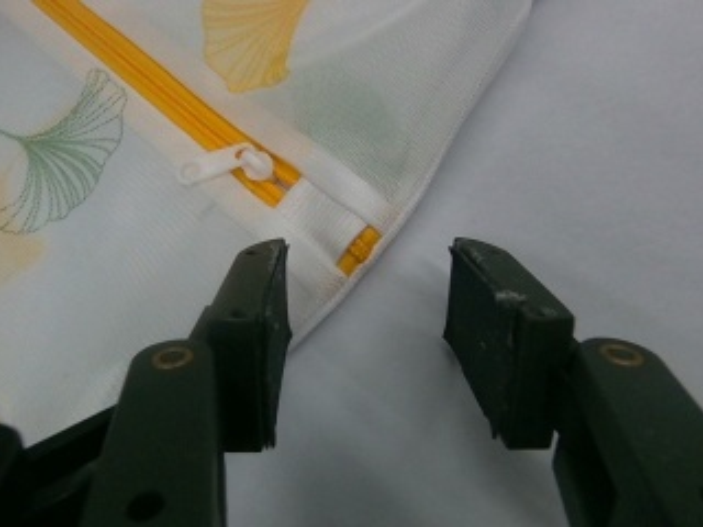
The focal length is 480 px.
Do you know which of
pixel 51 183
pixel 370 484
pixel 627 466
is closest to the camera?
pixel 627 466

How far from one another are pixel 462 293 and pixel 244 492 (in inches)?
2.77

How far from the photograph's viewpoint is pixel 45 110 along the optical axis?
0.148 meters

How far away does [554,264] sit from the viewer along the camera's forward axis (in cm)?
11.4

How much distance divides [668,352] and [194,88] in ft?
0.465

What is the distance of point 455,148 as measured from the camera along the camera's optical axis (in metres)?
0.126

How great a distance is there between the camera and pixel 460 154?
0.125 m

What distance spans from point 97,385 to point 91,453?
4.9cm

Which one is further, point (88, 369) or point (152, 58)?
point (152, 58)

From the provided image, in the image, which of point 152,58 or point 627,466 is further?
point 152,58

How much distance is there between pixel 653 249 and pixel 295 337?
86 mm

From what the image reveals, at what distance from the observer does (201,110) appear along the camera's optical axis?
13.9 centimetres

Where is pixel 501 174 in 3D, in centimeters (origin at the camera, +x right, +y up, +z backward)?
(3.8, 2.3, -12.2)

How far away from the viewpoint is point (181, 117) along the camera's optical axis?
5.49 inches

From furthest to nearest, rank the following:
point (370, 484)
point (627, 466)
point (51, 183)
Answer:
1. point (51, 183)
2. point (370, 484)
3. point (627, 466)

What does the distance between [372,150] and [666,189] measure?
0.236ft

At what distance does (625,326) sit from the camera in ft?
0.354

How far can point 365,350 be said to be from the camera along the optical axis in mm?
117

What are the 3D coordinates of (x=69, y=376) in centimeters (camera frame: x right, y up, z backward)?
(-7.0, -2.8, -11.7)

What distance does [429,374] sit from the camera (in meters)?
0.113

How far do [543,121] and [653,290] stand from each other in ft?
0.162

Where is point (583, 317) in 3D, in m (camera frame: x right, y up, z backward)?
(0.053, -0.012, -0.110)
